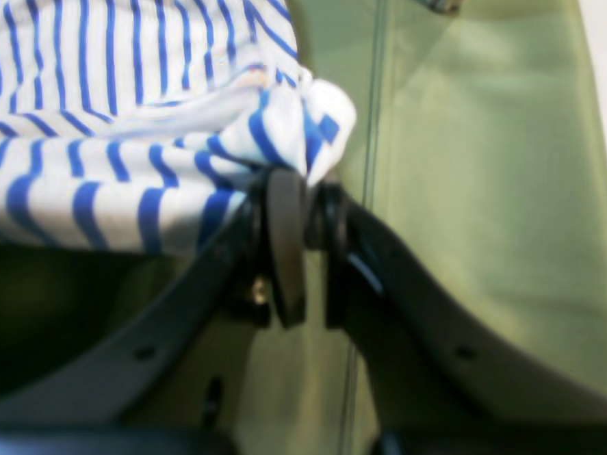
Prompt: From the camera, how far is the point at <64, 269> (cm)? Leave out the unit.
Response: 22.7

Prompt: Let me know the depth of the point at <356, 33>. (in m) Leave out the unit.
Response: 0.300

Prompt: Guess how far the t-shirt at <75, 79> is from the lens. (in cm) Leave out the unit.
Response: 25.0

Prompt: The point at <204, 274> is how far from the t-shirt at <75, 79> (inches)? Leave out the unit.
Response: 9.5

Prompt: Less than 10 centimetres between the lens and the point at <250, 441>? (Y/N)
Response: N.

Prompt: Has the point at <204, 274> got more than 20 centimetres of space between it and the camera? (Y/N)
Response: N.

